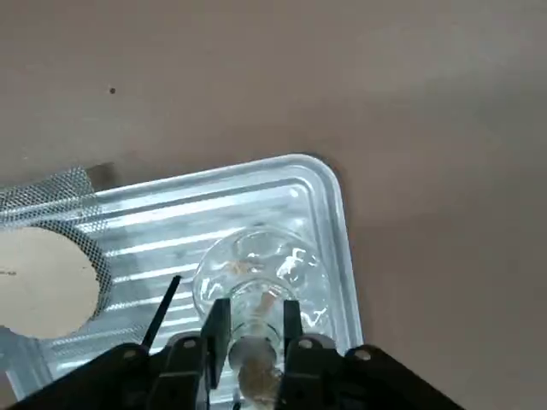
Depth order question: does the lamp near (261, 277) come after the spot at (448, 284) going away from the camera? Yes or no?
No

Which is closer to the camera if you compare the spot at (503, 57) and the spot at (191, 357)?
The spot at (191, 357)

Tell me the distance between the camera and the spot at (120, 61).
20.1 centimetres

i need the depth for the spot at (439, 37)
19.5 centimetres

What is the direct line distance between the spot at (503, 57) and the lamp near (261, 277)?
19.5 centimetres

